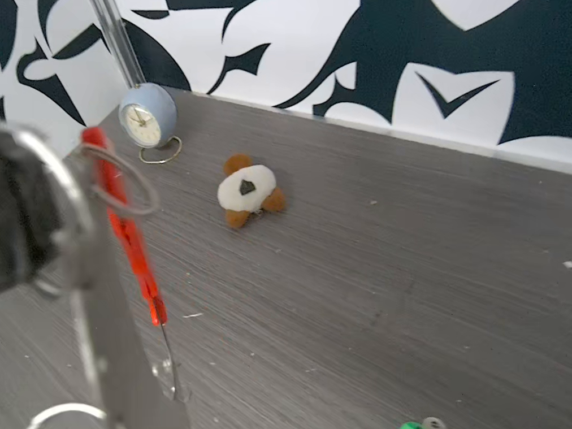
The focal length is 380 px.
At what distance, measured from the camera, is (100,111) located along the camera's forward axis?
0.765 metres

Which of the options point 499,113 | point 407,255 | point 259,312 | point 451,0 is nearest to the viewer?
point 259,312

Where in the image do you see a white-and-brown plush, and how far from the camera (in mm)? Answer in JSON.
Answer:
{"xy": [251, 193], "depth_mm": 485}

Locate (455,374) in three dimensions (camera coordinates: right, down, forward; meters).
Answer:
(0.139, 0.131, 0.357)

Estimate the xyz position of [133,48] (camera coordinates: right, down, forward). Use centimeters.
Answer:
(-31.9, -31.9, 76.8)

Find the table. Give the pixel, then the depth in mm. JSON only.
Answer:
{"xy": [495, 332], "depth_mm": 379}

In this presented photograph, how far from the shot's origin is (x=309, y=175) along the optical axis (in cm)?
53.6

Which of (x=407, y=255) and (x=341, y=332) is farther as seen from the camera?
(x=407, y=255)

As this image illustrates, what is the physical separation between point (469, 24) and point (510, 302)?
10.74 inches

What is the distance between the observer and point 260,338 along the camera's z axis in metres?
0.390

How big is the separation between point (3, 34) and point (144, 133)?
0.976ft

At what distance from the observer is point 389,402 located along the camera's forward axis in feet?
1.129

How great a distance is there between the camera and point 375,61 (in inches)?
21.77

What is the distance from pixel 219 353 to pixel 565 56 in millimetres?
433

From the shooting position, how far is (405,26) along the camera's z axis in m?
0.512

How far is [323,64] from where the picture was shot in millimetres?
590

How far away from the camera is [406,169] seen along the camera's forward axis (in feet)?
1.703

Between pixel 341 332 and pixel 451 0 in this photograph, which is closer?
pixel 341 332

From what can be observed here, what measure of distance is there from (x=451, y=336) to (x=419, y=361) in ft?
0.123
